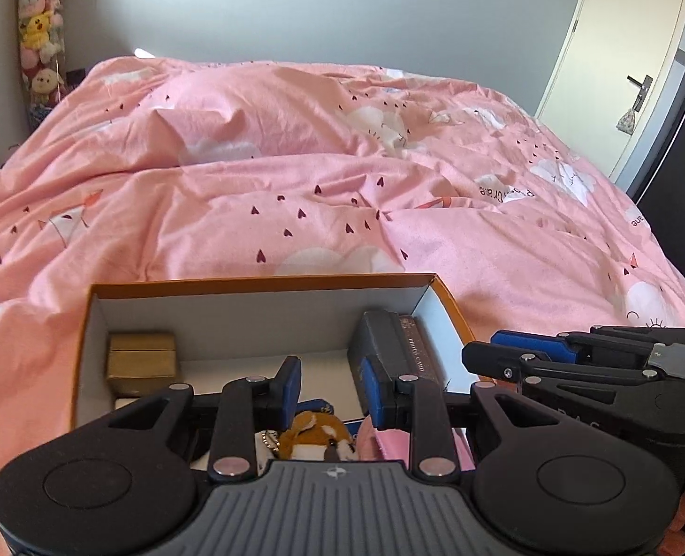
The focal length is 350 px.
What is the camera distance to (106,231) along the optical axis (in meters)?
0.332

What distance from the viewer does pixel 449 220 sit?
41.5 centimetres

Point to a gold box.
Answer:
[142, 364]

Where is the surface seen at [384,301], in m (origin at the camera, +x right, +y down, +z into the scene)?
(0.039, 0.022, 0.330)

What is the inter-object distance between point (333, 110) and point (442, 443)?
0.654 m

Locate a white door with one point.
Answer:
(635,84)

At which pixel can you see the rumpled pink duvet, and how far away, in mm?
[334,178], 518 mm

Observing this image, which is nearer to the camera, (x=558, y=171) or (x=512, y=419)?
(x=512, y=419)

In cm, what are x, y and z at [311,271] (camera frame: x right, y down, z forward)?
(-3.5, -0.7, 39.6)

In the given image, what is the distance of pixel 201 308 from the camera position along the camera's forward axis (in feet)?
0.865

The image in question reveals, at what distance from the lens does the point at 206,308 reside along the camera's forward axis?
0.874ft

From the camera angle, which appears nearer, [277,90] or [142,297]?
[142,297]

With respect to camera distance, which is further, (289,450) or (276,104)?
(276,104)

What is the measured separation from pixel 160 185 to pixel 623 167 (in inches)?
91.29

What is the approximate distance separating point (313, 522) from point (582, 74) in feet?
8.767

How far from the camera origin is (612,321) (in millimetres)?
300

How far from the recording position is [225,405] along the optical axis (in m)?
0.086

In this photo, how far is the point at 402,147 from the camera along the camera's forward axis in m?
0.704

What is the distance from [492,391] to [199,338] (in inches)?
10.31

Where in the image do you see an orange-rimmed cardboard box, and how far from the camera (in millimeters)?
[259, 283], 266 millimeters

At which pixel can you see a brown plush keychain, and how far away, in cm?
(315, 434), 24.4 cm

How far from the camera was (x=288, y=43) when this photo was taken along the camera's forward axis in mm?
1567
